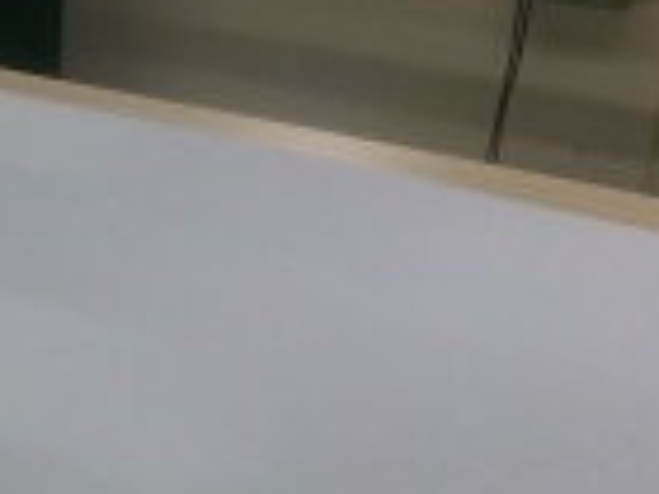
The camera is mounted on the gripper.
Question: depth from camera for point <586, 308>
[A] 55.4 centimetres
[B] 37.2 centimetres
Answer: [B] 37.2 centimetres

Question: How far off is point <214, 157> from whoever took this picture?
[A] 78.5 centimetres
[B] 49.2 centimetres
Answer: [B] 49.2 centimetres

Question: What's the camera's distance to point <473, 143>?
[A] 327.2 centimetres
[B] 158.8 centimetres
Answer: [B] 158.8 centimetres

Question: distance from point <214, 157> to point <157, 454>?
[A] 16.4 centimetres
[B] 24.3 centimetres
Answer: [B] 24.3 centimetres

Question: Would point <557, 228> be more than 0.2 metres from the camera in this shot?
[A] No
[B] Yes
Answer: [B] Yes

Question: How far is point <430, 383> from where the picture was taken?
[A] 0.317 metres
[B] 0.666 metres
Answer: [A] 0.317 metres

